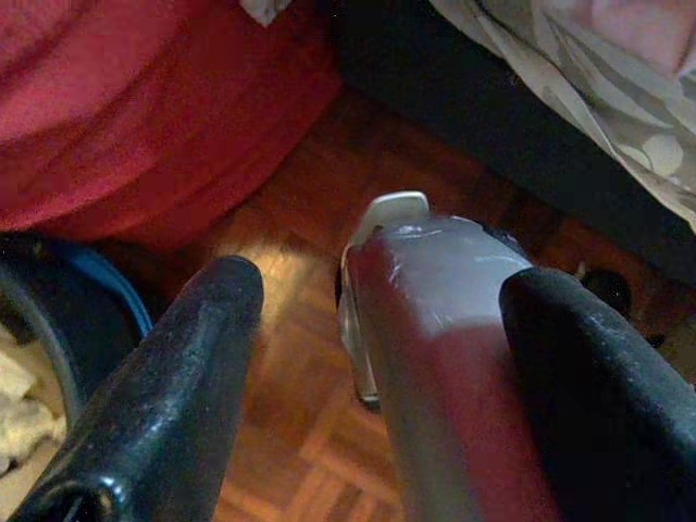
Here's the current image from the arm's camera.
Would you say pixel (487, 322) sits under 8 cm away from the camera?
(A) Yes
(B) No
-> (B)
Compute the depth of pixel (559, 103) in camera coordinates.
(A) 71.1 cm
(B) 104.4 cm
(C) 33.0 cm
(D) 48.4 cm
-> (C)
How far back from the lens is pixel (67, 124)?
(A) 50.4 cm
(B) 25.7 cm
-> (B)
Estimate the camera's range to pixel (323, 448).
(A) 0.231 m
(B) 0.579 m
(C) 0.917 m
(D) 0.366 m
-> (B)
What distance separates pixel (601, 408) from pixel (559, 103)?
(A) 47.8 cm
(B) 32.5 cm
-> (B)
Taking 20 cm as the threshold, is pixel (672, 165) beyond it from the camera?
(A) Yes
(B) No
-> (A)
